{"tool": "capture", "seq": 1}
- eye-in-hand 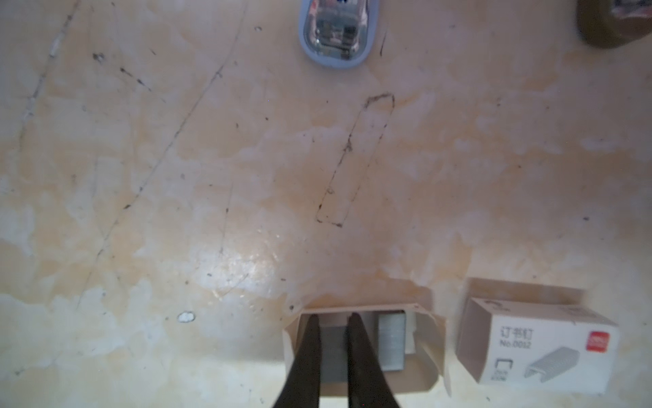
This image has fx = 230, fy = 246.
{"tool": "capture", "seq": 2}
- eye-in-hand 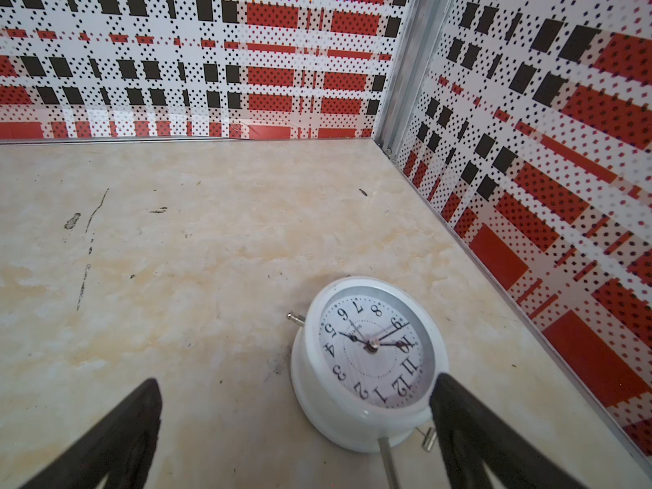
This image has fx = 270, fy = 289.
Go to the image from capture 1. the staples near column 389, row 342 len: 2.5 cm
